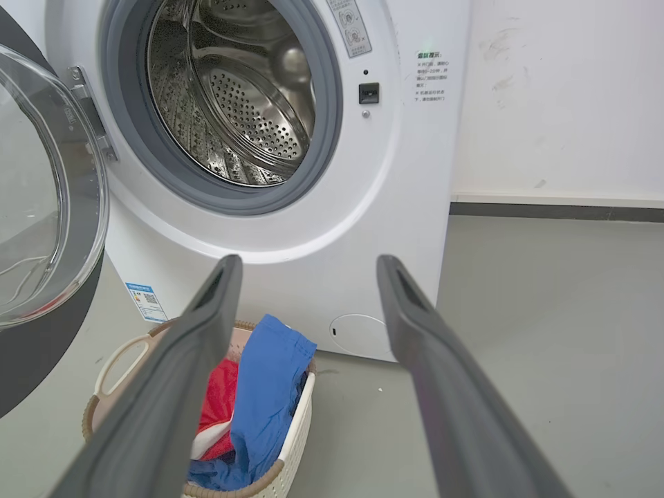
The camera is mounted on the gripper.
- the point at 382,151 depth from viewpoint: 42 centimetres.
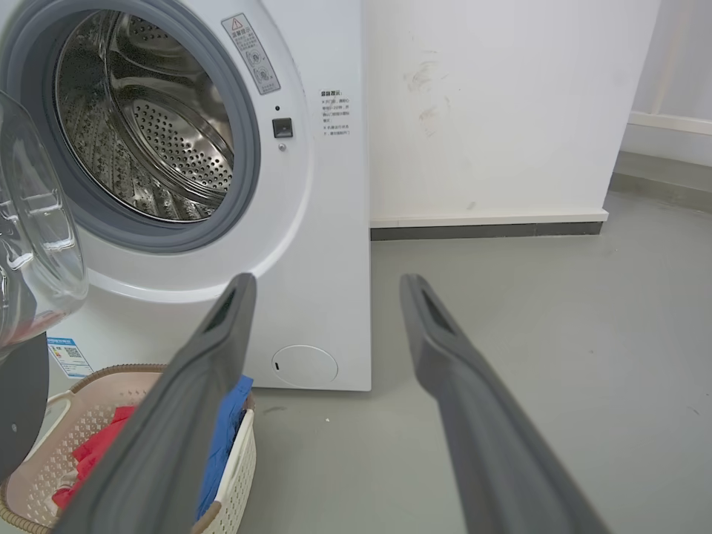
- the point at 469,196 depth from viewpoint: 107 centimetres.
